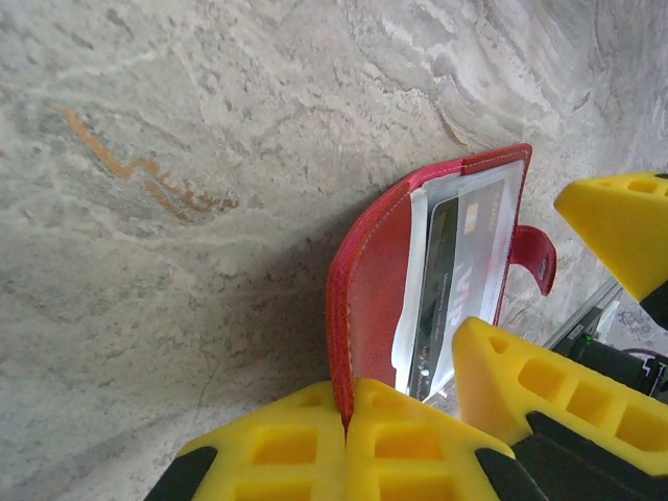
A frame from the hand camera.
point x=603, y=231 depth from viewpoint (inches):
7.1
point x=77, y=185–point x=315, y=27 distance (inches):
2.2
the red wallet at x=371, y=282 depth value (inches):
4.1
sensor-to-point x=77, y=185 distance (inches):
2.5
